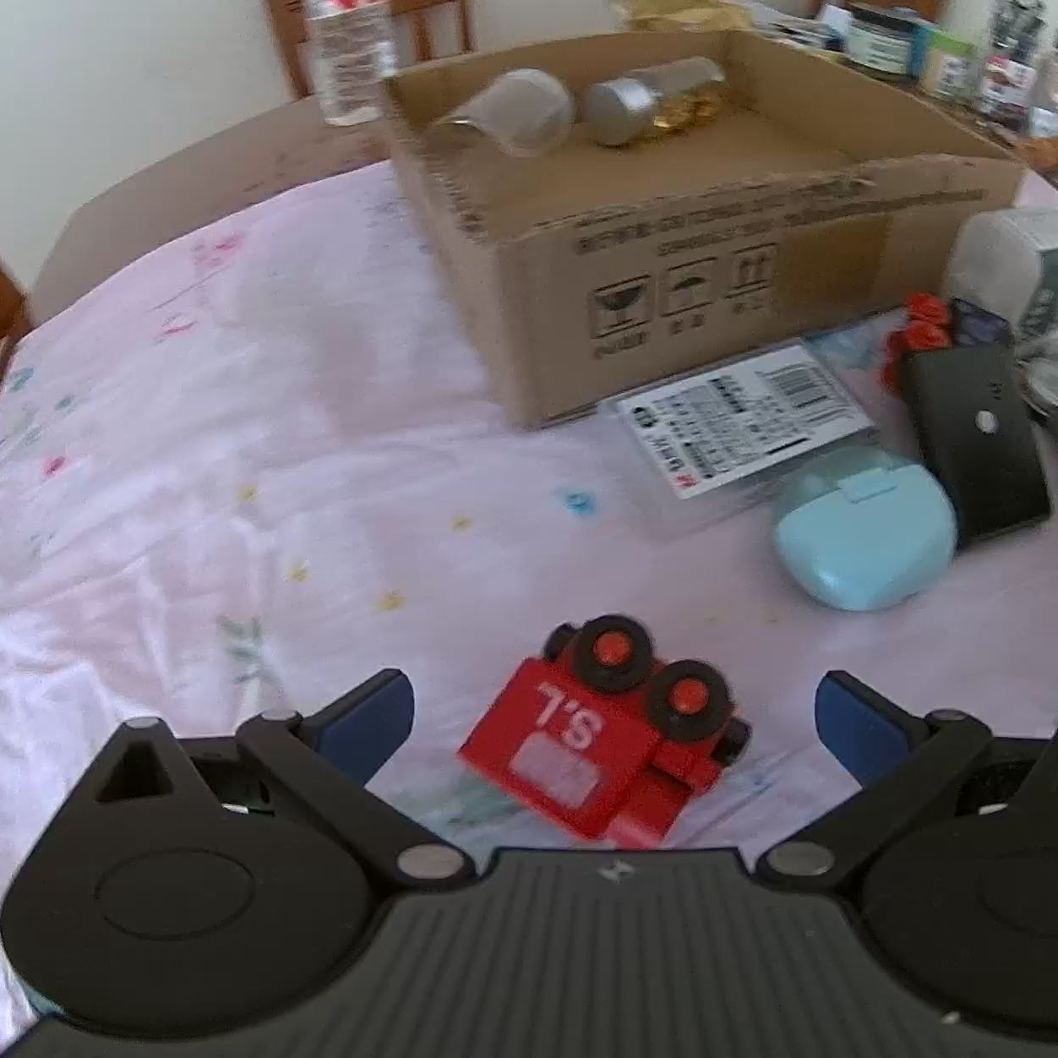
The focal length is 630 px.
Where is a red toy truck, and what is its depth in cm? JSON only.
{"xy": [602, 735], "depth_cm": 12.9}
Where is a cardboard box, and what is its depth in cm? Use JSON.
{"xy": [602, 274], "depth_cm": 16.7}
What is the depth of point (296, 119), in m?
0.434
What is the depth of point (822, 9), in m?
1.082
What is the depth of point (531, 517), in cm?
19.1
